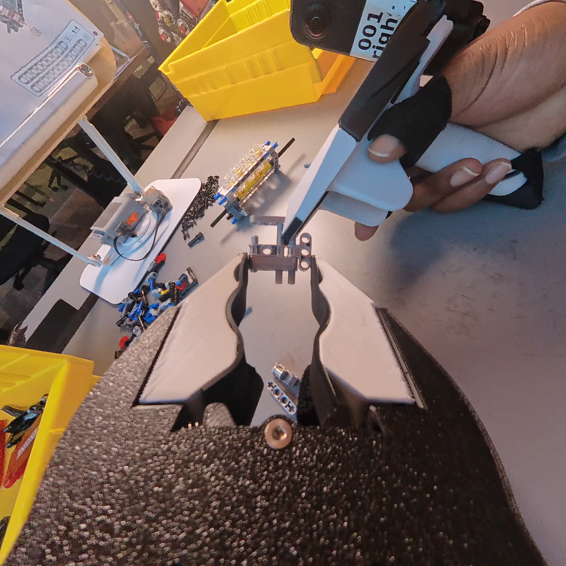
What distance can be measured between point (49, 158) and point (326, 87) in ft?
6.147

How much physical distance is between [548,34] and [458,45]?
0.040 m

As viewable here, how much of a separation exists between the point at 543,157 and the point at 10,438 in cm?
55.9

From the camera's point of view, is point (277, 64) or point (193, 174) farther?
point (193, 174)

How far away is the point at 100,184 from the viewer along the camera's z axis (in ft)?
5.055

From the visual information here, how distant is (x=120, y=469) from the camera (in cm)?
4.9

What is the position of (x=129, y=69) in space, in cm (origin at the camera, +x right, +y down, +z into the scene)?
(-90.8, -126.8, 140.8)

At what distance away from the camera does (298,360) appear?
18.8 cm

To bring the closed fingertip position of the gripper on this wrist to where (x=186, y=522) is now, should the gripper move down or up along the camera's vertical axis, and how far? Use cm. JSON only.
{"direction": "down", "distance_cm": 5.5}

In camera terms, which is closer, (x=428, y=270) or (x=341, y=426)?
(x=341, y=426)

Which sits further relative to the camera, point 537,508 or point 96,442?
point 537,508

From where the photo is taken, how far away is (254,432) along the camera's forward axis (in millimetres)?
52

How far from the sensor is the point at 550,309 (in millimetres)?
139

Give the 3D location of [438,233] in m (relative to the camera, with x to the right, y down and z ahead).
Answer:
(0.122, -0.039, 0.187)

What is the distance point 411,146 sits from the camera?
126mm

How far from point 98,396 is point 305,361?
0.143 metres

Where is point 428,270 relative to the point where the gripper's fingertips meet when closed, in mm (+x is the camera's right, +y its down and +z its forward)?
(109, 5, 25)

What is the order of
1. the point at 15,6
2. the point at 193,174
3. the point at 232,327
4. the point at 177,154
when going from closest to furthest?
1. the point at 232,327
2. the point at 15,6
3. the point at 193,174
4. the point at 177,154

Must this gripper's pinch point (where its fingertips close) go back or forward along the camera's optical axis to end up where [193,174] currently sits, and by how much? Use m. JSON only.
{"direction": "forward", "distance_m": 0.251}

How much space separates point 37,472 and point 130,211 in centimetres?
31.7

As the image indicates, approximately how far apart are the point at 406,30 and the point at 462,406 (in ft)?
0.535

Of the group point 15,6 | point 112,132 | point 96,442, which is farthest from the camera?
point 112,132

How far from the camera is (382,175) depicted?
138 mm

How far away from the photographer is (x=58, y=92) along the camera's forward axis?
24.2 centimetres

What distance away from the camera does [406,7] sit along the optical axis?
0.147m

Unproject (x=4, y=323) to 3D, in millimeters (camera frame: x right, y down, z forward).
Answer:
(-2467, 359, 2104)

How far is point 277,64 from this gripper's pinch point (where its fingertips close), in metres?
0.316
